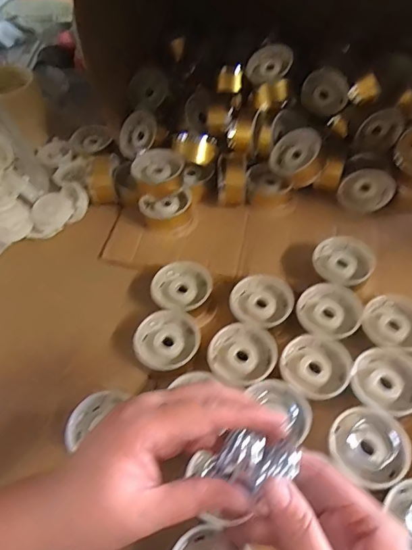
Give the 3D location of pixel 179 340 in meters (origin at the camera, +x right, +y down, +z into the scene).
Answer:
(-0.027, 0.069, 0.453)

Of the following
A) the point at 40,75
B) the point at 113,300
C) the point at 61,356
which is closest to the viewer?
the point at 61,356

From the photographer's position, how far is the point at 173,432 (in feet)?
0.794

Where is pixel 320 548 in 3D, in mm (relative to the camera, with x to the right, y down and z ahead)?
(58, 138, 218)

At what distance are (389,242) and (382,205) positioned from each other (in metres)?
0.058

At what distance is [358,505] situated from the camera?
0.803ft

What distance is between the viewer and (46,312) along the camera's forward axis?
0.517m

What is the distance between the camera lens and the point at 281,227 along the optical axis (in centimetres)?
57.0

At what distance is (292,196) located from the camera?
59.3 centimetres

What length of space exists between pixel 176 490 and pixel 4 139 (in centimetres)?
53.7

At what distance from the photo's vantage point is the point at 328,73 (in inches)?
24.27

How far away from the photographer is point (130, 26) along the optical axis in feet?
1.944

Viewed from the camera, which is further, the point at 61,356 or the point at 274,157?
the point at 274,157

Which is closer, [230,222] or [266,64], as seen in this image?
[230,222]

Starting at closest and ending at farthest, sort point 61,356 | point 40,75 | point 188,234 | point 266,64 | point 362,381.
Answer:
point 362,381, point 61,356, point 188,234, point 266,64, point 40,75

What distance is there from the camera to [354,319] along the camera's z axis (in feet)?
1.527

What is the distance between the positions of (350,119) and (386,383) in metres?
0.374

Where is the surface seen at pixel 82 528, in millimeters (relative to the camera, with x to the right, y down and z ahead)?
(-68, 138, 234)

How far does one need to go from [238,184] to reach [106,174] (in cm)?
18.4

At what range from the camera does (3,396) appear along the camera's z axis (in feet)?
1.476

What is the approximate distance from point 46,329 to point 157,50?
440 millimetres

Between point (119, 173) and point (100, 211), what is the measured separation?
61 millimetres

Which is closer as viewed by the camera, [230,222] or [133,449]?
[133,449]
